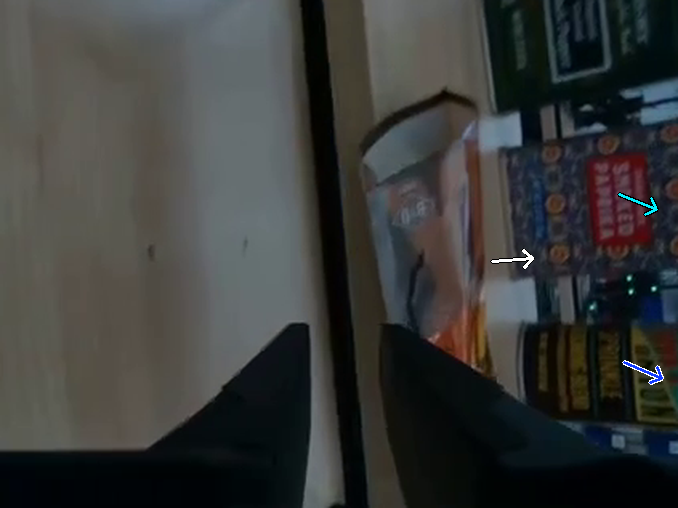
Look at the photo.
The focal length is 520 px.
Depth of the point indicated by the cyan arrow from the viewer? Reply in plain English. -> The camera is 22 cm from the point indicated by the cyan arrow.
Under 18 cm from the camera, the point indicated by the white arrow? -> No
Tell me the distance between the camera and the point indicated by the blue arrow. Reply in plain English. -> I'd estimate 23 cm.
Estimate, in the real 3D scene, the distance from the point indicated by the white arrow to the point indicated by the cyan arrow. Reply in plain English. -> I get 5 cm.
